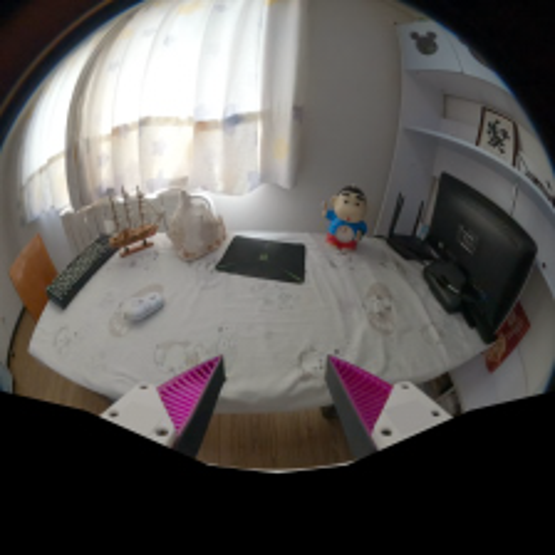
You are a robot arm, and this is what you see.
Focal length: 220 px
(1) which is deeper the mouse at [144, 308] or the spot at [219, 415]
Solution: the spot at [219, 415]
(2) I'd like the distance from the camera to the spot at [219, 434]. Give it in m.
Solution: 0.853 m
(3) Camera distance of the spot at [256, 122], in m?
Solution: 0.651 m
